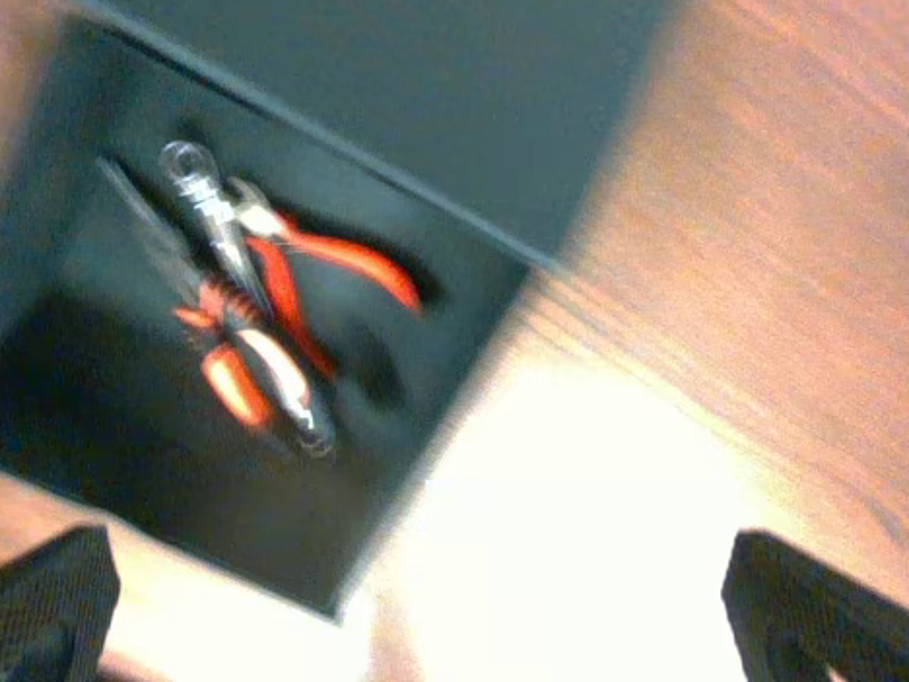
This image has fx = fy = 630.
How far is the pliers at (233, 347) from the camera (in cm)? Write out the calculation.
Actual span ≈ 18.0 cm
Endpoints: (100, 168), (316, 457)
Apparent span = √((316 − 100)² + (457 − 168)²) = 361 px
Depth = focal length × actual span / apparent span = 630 × 18.0 / 361 = 31.4 cm
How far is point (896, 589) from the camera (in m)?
0.377
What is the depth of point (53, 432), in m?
0.296
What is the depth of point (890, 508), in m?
0.362
